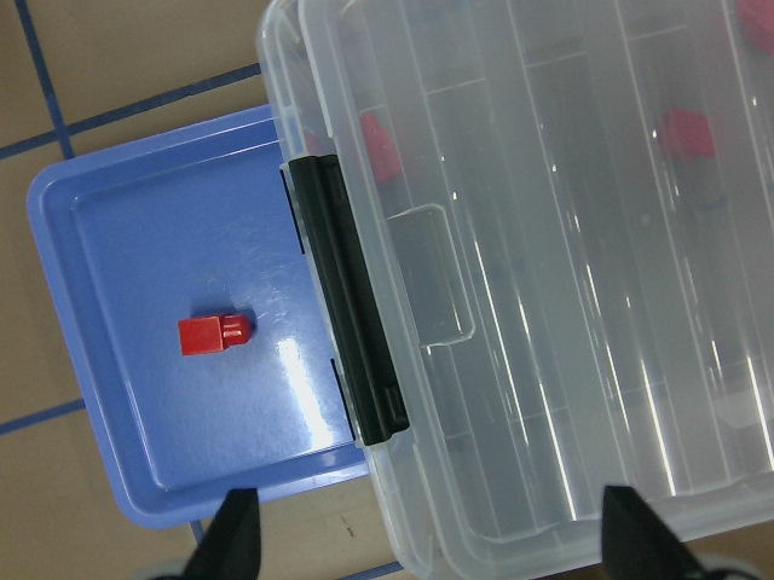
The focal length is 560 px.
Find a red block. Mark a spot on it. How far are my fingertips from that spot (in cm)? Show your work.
Where the fingertips would meet: pixel (433, 493), depth ≈ 16.0 cm
Red block: pixel (206, 335), depth ≈ 48.9 cm
Ahead = object depth - fingertip depth = 48.9 - 16.0 = 32.9 cm
Right of the fingertips ≈ -17.4 cm
Down from the fingertips ≈ -1.8 cm
Total distance = sqrt(ahead^2 + right^2 + down^2) = sqrt(32.9^2 + (-17.4)^2 + (-1.8)^2) = 37.3 cm
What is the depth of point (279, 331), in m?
0.518
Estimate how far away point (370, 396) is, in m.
0.343
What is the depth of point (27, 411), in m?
0.528
